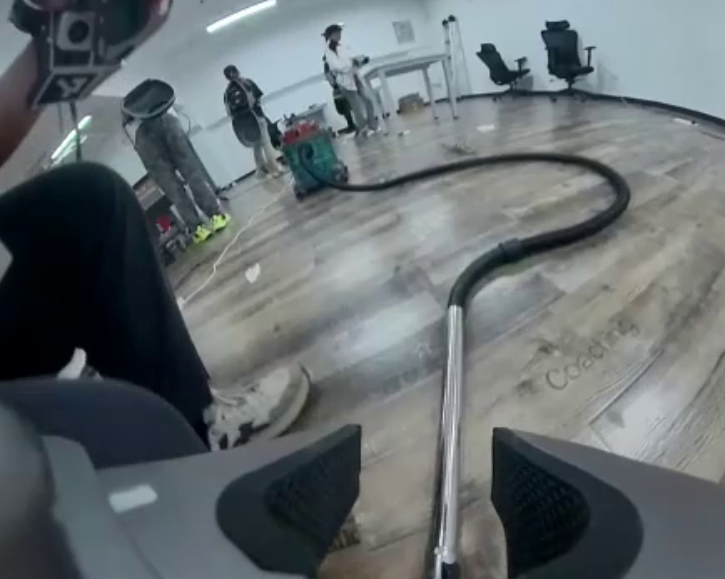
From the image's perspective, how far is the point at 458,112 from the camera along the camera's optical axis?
2.774m

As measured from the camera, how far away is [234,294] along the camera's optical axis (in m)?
0.915

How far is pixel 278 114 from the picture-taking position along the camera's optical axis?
185.24 inches

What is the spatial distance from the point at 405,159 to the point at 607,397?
5.302 ft

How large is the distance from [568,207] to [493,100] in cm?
396.5

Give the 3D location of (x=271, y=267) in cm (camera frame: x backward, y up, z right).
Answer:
(-95.1, 8.1, -33.7)

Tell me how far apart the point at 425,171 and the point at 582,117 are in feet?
5.312

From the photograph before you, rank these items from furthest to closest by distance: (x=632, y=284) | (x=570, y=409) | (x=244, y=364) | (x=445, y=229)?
1. (x=445, y=229)
2. (x=244, y=364)
3. (x=632, y=284)
4. (x=570, y=409)

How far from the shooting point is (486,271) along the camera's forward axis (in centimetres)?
49.6

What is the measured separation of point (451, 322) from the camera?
417 millimetres

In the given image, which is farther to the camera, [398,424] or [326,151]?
[326,151]

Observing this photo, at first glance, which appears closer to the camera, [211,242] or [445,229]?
[445,229]

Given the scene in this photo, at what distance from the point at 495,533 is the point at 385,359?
0.316 metres

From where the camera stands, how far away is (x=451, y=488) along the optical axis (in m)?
0.234

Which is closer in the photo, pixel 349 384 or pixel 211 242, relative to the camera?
pixel 349 384

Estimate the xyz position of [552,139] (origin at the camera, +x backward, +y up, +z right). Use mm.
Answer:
(-1056, 884, 1003)

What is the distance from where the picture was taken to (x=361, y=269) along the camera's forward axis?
70.4 centimetres

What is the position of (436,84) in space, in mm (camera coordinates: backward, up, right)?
(-4339, 4295, 1290)

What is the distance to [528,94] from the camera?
301.3 cm

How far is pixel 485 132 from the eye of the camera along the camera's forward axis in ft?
4.953

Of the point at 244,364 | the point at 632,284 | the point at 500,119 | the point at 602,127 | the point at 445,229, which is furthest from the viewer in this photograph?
the point at 500,119

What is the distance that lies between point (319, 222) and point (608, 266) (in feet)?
3.418

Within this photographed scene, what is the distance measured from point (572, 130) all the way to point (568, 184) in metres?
0.959
